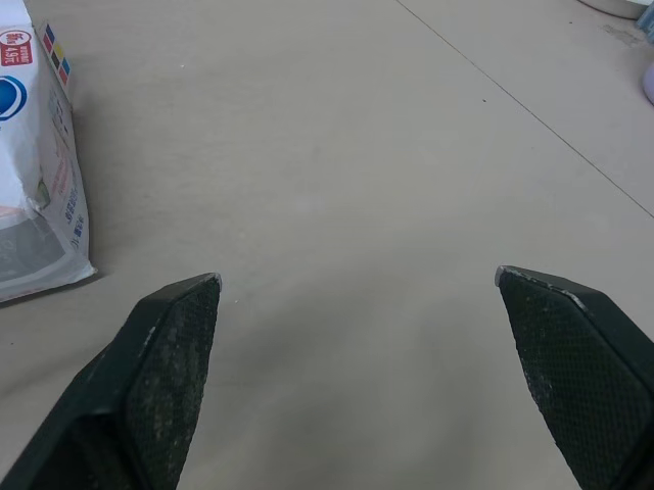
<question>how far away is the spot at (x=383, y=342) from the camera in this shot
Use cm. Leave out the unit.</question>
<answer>12.9</answer>
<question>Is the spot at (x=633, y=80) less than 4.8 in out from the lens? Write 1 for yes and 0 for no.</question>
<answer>0</answer>
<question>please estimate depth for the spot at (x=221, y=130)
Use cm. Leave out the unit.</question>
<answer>17.9</answer>
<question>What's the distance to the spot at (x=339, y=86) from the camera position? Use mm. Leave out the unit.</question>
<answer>209</answer>
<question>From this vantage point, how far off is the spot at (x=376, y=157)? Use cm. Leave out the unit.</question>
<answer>18.2</answer>
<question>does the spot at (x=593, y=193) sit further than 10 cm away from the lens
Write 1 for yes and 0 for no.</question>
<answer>1</answer>
